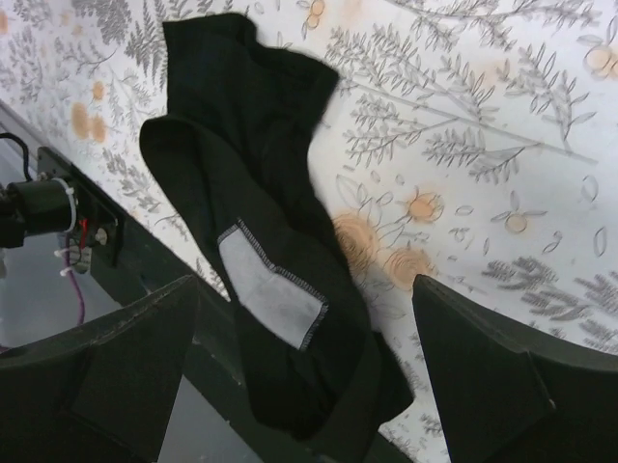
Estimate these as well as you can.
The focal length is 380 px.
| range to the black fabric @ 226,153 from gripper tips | 14.1 centimetres |
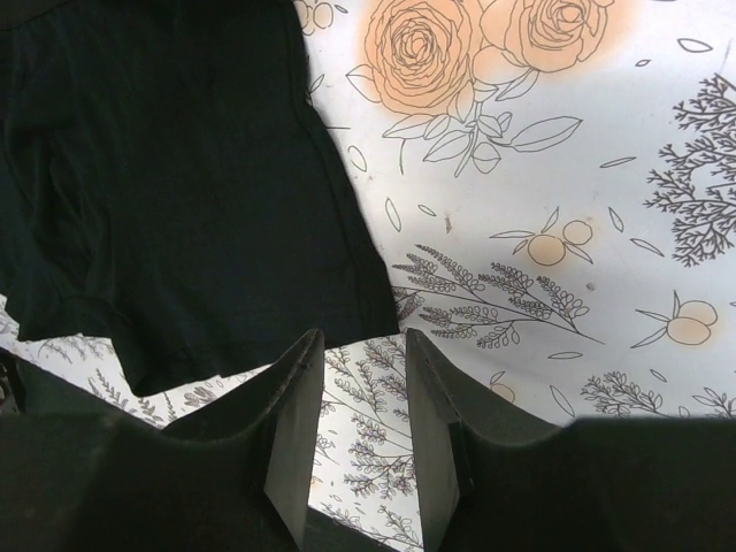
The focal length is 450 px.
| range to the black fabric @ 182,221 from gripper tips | 12.0 centimetres |
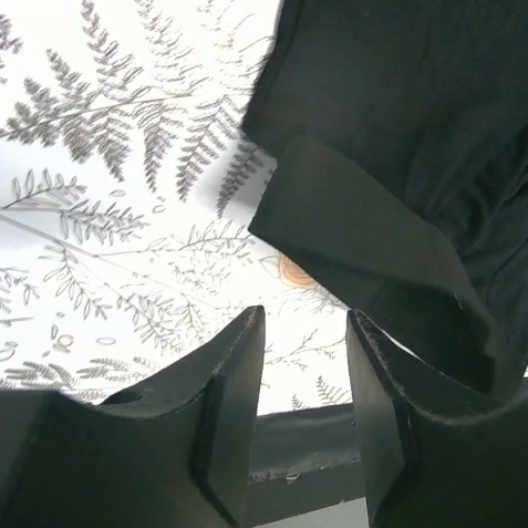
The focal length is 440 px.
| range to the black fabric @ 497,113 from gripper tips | 15.2 centimetres |
